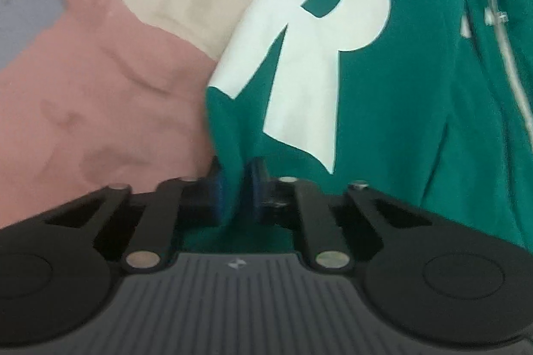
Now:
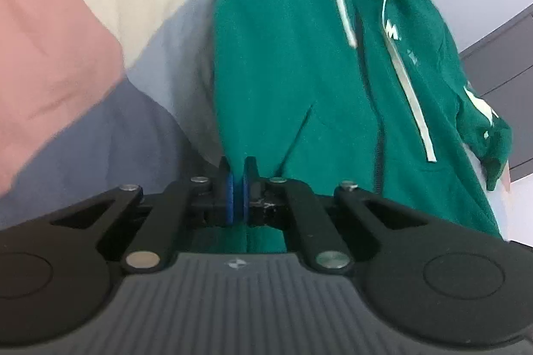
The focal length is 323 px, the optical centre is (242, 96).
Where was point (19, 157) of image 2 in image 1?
hidden
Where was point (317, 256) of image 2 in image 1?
on the gripper
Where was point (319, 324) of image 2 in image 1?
on the gripper
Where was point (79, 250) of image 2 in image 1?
on the gripper
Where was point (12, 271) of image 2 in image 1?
on the gripper
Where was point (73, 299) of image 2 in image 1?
on the gripper
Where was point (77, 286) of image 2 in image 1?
on the gripper
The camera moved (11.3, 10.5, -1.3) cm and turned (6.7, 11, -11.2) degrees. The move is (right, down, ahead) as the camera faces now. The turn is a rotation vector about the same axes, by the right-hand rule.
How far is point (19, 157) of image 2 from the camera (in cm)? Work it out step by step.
Same point in image 1: hidden, so can't triangulate
Depth by eye ≈ 17.0 cm
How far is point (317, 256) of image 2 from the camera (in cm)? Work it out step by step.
Same point in image 1: it moves with the camera, so can't triangulate
Depth by eye ≈ 6.1 cm
